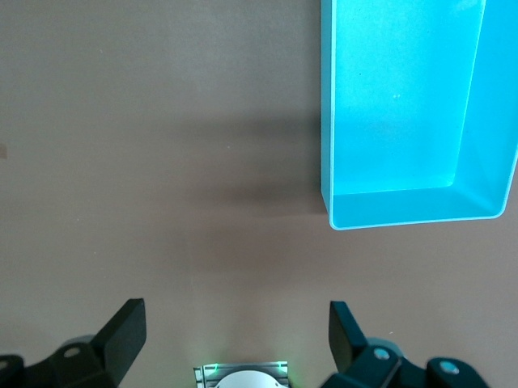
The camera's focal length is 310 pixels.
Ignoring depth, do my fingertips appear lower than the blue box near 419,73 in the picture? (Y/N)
Y
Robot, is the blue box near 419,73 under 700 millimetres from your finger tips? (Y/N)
Y
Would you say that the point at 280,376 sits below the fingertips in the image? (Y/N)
Y
